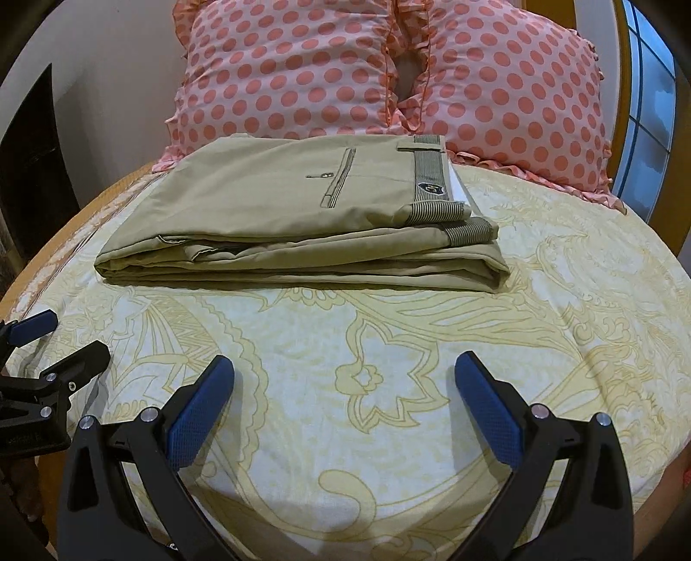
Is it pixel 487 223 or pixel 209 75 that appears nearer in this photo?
pixel 487 223

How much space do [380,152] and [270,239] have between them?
17.9 cm

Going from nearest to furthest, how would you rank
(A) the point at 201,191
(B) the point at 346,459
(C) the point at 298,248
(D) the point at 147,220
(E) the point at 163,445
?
(E) the point at 163,445 → (B) the point at 346,459 → (C) the point at 298,248 → (D) the point at 147,220 → (A) the point at 201,191

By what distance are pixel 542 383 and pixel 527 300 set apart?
5.8cm

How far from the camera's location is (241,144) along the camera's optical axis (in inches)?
10.43

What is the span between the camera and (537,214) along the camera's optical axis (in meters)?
0.224

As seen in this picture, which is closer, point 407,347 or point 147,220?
point 407,347

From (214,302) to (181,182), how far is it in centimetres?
16.5

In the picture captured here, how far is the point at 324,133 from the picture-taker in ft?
1.205

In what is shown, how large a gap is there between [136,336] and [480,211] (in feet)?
0.881

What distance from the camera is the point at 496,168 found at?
33.2 centimetres

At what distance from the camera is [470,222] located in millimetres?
143

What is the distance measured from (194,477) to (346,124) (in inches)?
17.21

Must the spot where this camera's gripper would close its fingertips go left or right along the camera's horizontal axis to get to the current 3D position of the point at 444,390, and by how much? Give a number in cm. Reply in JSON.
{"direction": "right", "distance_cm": 4.2}

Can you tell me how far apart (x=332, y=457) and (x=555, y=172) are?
1.607 ft

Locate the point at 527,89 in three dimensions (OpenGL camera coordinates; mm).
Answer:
(284, 299, -253)

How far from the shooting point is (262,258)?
0.142 metres

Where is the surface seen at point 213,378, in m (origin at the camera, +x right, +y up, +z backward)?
(-0.050, -0.037, -0.088)

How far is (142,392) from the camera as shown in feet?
0.316

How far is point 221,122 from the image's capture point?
365 mm

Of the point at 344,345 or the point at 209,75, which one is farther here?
the point at 209,75

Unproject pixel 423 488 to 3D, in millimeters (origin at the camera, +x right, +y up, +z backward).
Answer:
(29, -76, -72)

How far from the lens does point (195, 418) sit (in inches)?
2.77

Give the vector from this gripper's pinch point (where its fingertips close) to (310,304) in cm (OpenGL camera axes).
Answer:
(-1.9, 2.5, -1.2)

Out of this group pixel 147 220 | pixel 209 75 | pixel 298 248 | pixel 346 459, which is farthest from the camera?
pixel 209 75

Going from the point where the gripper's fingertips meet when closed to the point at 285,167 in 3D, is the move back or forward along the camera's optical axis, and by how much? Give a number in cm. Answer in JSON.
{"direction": "forward", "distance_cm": 11.1}

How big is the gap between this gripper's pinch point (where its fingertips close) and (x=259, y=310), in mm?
52
